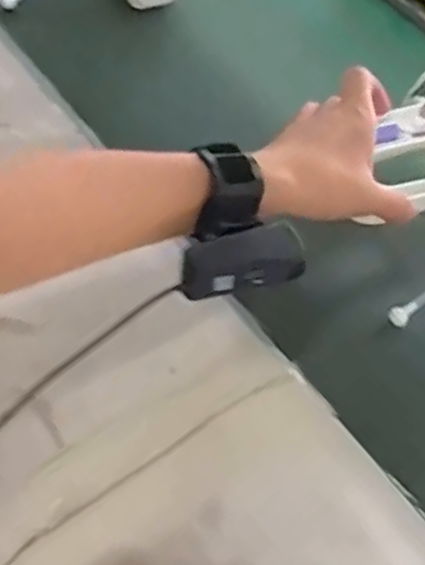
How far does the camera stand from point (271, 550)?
1.346 feet

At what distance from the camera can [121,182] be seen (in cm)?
37.5

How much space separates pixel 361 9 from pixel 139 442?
63.6cm

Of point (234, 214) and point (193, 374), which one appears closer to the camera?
point (234, 214)

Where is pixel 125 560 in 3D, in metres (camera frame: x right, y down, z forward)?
(-0.052, 0.169, 0.392)

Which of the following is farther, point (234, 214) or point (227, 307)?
point (227, 307)

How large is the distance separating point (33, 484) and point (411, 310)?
31.0 cm

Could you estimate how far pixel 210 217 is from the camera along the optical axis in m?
0.393

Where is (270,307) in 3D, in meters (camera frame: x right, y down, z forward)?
(0.047, 0.021, 0.567)

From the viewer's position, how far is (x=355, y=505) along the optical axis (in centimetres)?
43.1

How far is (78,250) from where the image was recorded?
0.379 metres

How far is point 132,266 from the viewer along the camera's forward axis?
48.5 centimetres

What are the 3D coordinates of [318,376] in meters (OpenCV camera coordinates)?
(0.085, 0.078, 0.557)

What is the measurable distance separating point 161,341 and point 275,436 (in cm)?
10.0

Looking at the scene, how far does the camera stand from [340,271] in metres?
0.560

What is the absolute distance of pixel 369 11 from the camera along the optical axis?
2.736ft

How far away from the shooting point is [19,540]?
385 millimetres

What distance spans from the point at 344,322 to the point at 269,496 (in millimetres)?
181

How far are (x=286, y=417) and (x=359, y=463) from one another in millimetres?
54

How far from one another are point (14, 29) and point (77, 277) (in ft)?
1.085

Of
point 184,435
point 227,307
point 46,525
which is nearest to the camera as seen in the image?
point 46,525

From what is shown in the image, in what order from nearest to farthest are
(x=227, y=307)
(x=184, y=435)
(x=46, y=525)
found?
(x=46, y=525) → (x=184, y=435) → (x=227, y=307)

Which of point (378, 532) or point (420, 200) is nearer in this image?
point (378, 532)
